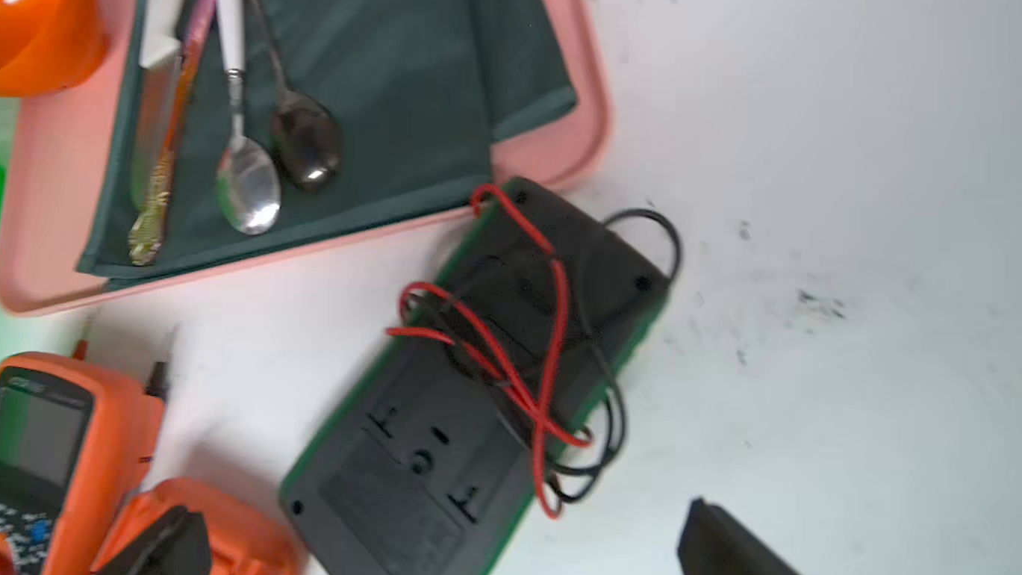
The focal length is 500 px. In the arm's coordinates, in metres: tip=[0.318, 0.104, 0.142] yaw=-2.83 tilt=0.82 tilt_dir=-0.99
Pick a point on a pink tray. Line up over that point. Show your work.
Pink tray: pixel (66, 122)
Spot straight below the gripper: (517, 477)
Gap right in the image ≈ -0.308 m
Gap up in the image ≈ 0.199 m
Image right, in the arm's axes = (cos(yaw), sin(yaw)) = (cos(-2.83), sin(-2.83)) = (-0.952, -0.307)
Image up, in the arm's axes = (-sin(yaw), cos(yaw)) = (0.307, -0.952)
Move = gap right × image right + gap up × image up = -0.308 × (-0.952, -0.307) + 0.199 × (0.307, -0.952) = (0.354, -0.095) m
Target = tip + move = (0.318, 0.104) + (0.354, -0.095) = (0.672, 0.009) m
Distance to move = √(0.354² + (-0.095)²) = 0.367 m
Already lined up (within 0.02 m)? 0.367 ≥ 0.02, so no
